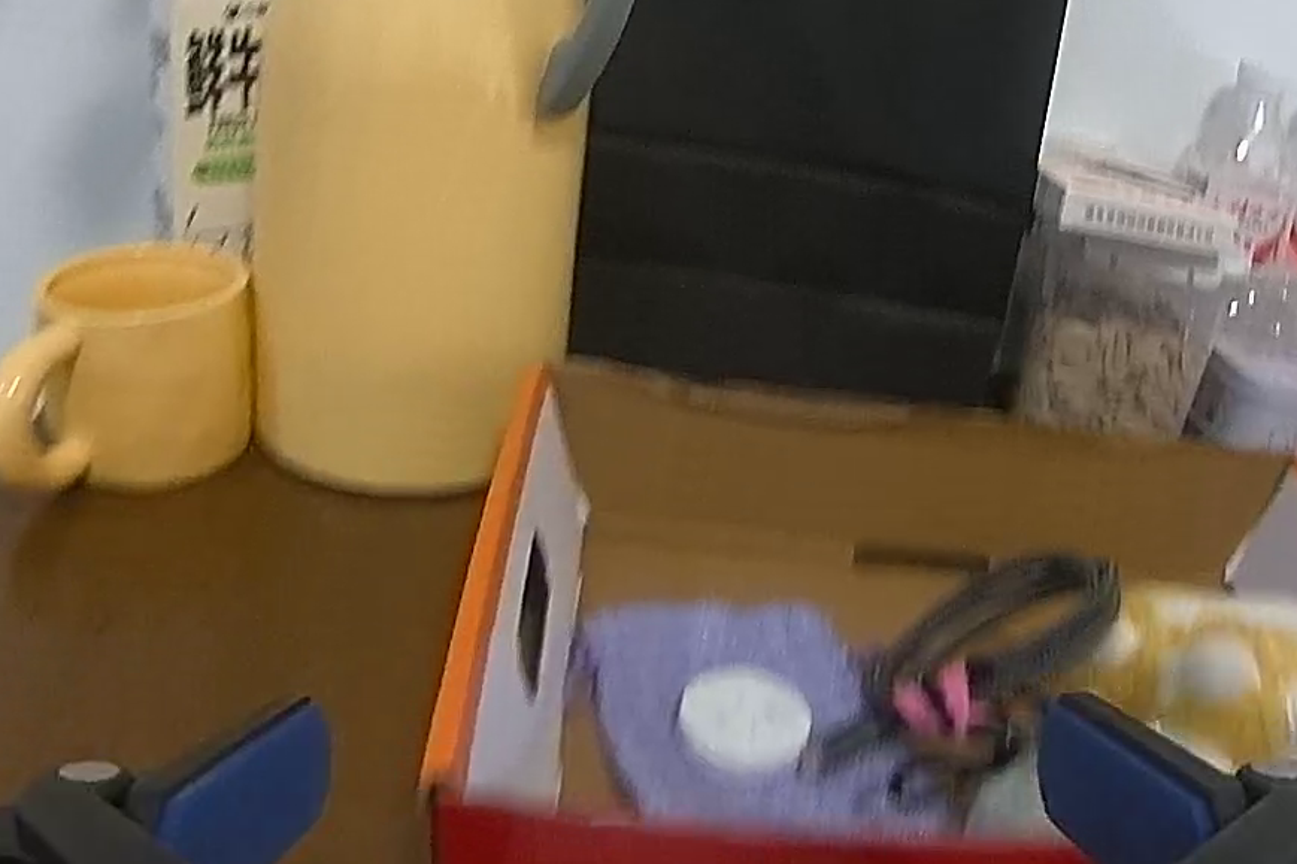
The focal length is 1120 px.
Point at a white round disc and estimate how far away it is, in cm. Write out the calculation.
Location: (742, 712)
Endpoints: (676, 720), (812, 720)
Size in the image = 812 - 676 = 136 px
Physical size ≈ 4.2 cm
Distance = focal length · physical size / size in the image = 1120 · 4.2 / 136 = 34.6 cm
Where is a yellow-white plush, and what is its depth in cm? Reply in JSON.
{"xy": [1232, 664], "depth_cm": 27.9}
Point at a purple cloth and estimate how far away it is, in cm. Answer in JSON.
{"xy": [694, 649], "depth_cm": 36.0}
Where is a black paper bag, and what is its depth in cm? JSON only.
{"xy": [814, 90], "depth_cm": 53.1}
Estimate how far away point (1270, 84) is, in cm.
58.7
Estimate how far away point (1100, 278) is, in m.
0.547
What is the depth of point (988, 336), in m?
0.567
